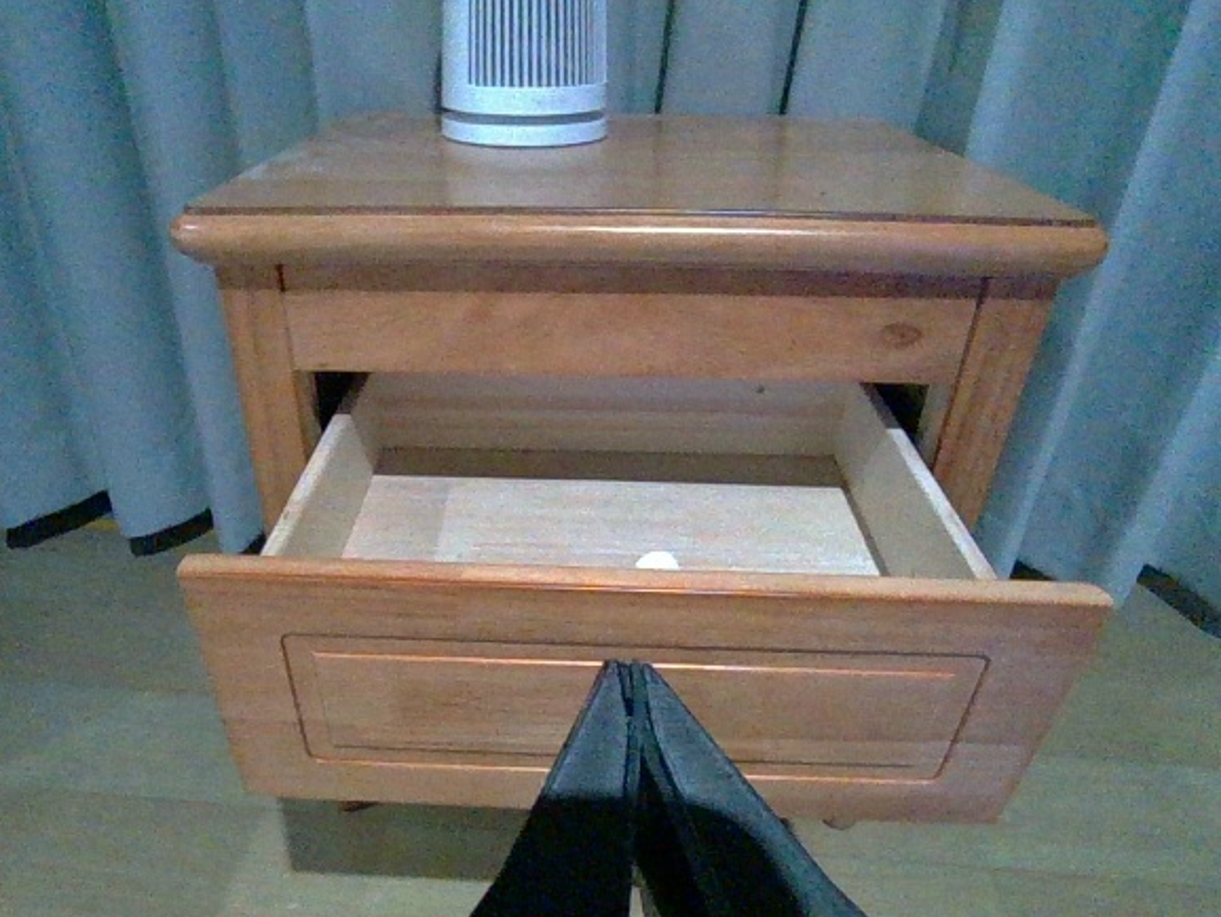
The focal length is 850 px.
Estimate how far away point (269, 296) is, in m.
0.46
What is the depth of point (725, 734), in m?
0.38
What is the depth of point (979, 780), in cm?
38.9
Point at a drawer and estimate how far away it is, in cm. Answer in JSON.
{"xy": [482, 537], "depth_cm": 54.4}
